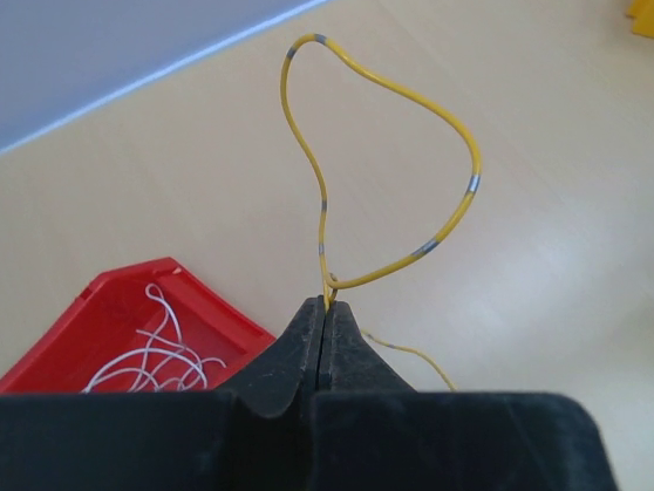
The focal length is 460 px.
**Question:** Find the real distance, not the image one, between the surface at (168, 319) and the surface at (40, 250). In cm, please.
**Answer:** Around 14.0 cm

**Question:** Find the real distance, not the image one, between the surface at (179, 369) and the surface at (404, 241). In cm, please.
**Answer:** Around 20.9 cm

**Question:** Find the real distance, not the image one, between the surface at (537, 204) and the surface at (598, 35). In cm, please.
**Answer:** Around 22.6 cm

